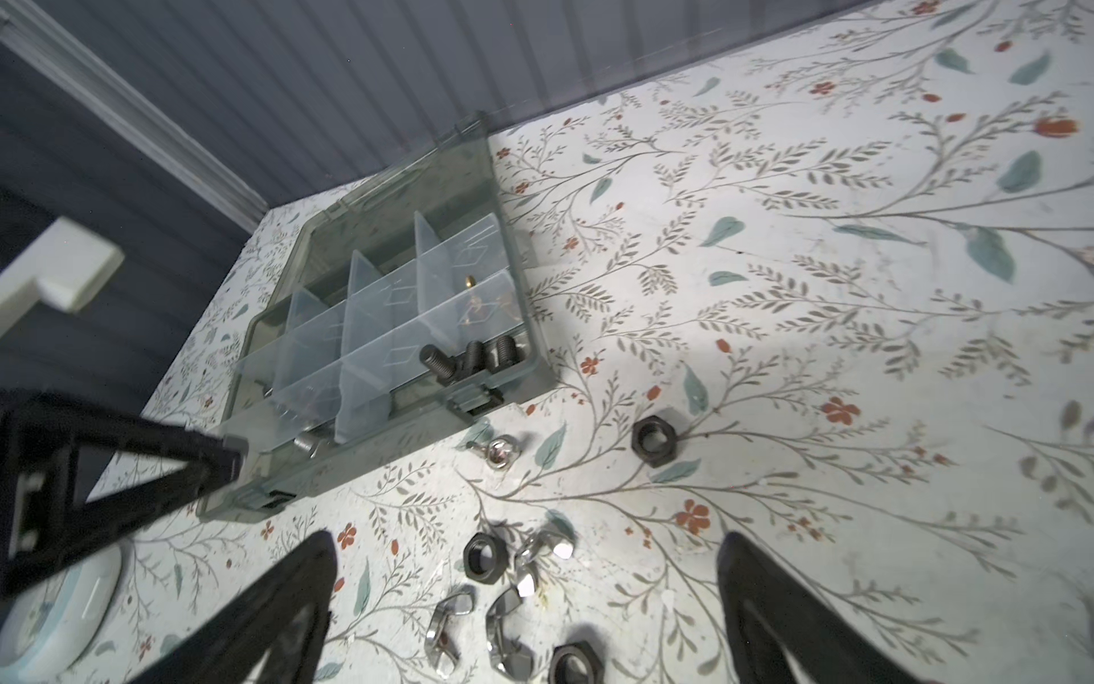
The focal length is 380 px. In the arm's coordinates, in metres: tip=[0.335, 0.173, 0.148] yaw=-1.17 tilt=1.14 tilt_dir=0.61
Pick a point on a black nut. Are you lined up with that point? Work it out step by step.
Black nut: at (651, 433)
Spot straight below the gripper: (639, 596)
Gap right in the picture: about 0.020 m
Gap up in the picture: about 0.076 m
Picture right, in the arm's axes = (cos(yaw), sin(yaw)) = (cos(-1.17), sin(-1.17)) = (0.390, -0.921)
Picture up, in the arm's axes = (-sin(yaw), cos(yaw)) = (0.921, 0.390)
Move = gap right * picture right + gap up * picture up = 0.020 * (0.390, -0.921) + 0.076 * (0.921, 0.390) = (0.078, 0.011) m
Goal = tip + move = (0.335, 0.173) + (0.078, 0.011) = (0.413, 0.184) m
Distance to move = sqrt(0.078^2 + 0.011^2) = 0.079 m
Lined up (within 0.02 m)? 0.079 >= 0.02, so no
